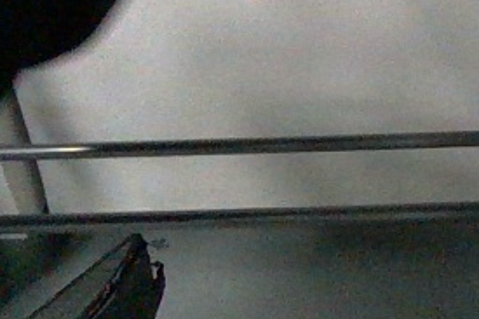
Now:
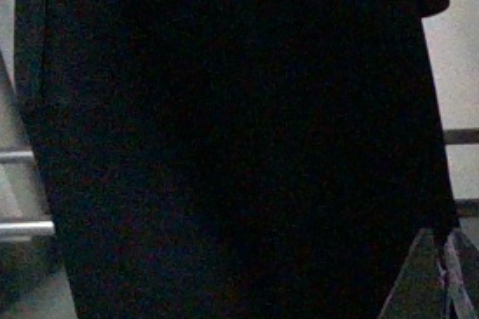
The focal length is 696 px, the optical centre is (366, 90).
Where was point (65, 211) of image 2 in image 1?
moved
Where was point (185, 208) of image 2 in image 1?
moved
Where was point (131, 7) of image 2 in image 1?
moved
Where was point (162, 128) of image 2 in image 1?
moved
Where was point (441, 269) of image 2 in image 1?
on the gripper
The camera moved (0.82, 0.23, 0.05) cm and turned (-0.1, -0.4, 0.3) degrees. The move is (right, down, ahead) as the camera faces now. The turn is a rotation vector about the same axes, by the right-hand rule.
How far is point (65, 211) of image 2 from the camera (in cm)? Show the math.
Match in image 1: it moved, so can't triangulate
Depth ≈ 33.0 cm
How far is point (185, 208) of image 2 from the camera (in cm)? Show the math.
Match in image 1: it moved, so can't triangulate
Depth ≈ 34.9 cm
